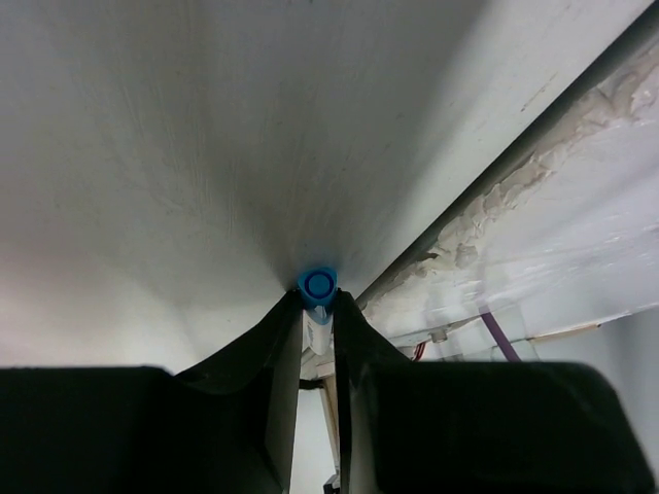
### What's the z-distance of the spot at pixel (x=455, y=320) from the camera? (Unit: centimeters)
Around 26.6 cm.

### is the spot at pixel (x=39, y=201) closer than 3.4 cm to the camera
No.

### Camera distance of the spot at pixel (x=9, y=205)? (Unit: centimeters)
6.4 cm or so.

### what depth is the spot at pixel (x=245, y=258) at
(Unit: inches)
Looks like 4.2 in.

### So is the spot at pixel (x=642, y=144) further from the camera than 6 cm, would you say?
Yes.

